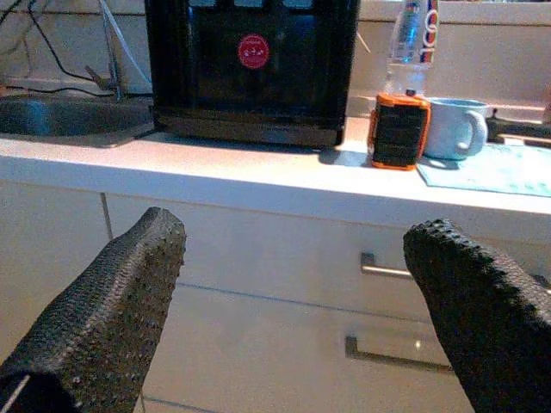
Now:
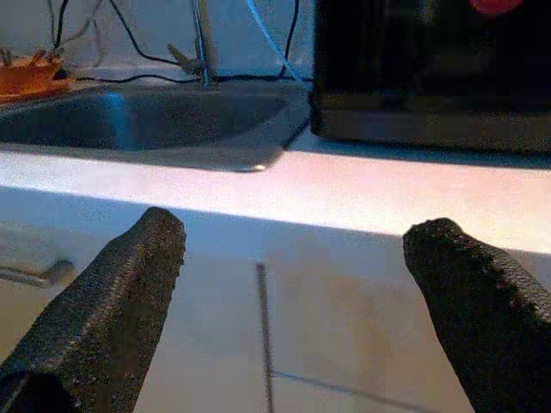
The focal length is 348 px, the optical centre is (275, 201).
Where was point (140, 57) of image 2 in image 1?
[64, 73]
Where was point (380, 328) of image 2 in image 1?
hidden
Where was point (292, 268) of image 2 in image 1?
[117, 195]
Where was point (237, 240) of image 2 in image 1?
[86, 180]
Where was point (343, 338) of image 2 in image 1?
hidden
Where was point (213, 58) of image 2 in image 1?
[125, 78]
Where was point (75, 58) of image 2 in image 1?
[7, 69]
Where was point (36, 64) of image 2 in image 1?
out of view
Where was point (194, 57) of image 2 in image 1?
[107, 77]
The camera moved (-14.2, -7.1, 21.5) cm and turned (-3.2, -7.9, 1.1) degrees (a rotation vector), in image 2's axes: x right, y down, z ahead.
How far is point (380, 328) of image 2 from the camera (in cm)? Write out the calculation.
Match in image 1: hidden, so can't triangulate
Estimated depth ~ 22.7 cm
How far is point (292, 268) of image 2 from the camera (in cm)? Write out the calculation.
Match in image 1: (117, 195)
Lens distortion: small
With the camera's turn undone = (117, 195) rotated by (3.2, 7.9, -1.1) degrees = (171, 179)
Disparity in x = 171 - 292 = -121 px
Pixels from centre = 171 - 275 = -104 px
Depth = (focal length * move right - pixels from centre * move ahead) / disparity = (348 * (-14.2) - (-104) * 21.5) / (-121) = (-4941.6 - (-2236)) / (-121) = -2705.6 / (-121) = 22.4 cm
